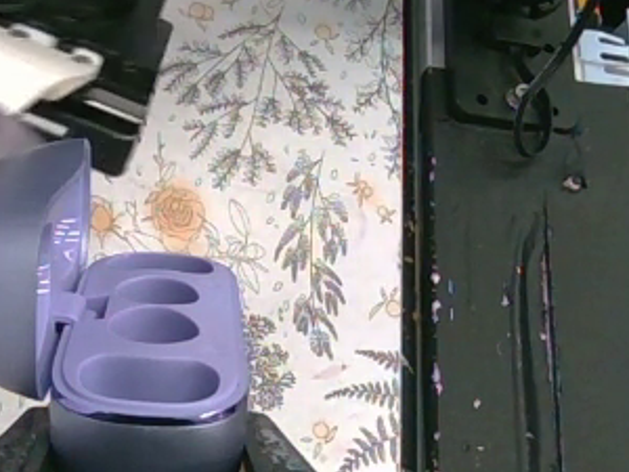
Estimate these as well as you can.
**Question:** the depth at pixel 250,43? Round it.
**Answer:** ~49 centimeters.

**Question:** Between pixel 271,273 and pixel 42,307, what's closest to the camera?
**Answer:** Pixel 42,307.

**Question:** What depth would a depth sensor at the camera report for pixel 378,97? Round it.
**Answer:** ~50 centimeters.

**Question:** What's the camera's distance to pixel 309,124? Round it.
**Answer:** ~48 centimeters.

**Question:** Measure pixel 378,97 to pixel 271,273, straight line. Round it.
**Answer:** ~12 centimeters.

